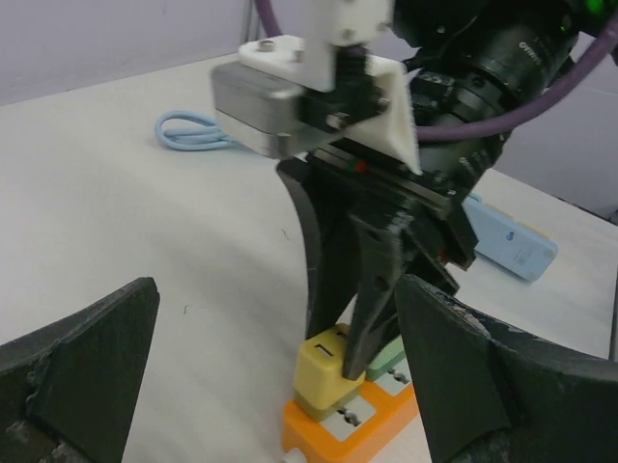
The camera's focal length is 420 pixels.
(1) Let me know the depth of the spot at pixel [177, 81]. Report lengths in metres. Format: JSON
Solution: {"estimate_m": 0.653}
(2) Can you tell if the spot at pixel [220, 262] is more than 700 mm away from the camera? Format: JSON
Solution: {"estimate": false}
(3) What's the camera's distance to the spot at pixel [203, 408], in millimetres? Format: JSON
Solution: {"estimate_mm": 273}
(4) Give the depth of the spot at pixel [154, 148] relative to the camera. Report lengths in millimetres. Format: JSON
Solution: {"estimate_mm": 495}
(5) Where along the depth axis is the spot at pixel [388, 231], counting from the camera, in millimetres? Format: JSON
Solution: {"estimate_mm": 162}
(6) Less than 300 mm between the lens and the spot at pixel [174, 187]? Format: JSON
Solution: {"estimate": false}
